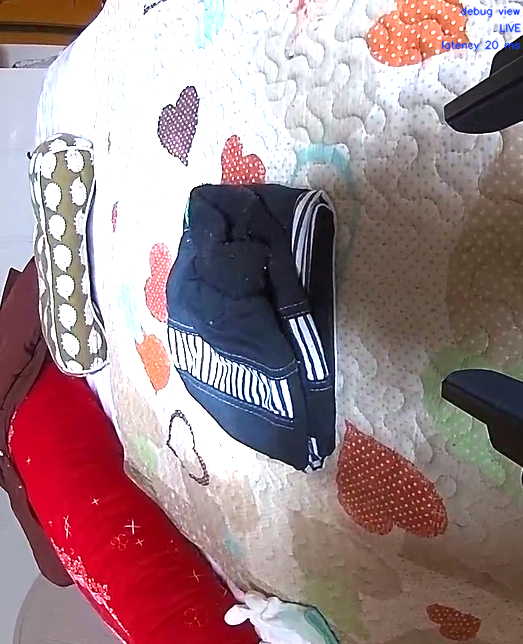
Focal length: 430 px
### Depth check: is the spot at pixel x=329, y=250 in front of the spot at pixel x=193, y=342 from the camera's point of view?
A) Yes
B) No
A

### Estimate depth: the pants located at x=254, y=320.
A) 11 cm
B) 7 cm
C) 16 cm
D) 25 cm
D

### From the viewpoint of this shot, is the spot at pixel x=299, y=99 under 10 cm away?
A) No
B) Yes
A

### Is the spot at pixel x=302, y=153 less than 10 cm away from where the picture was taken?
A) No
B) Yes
A

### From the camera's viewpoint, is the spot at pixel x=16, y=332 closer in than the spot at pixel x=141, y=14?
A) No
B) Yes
A

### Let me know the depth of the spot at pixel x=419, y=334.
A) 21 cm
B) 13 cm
A

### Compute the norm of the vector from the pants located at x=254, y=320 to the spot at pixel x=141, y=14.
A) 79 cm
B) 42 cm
B

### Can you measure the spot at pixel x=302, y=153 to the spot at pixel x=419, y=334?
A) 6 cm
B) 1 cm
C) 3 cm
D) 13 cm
D

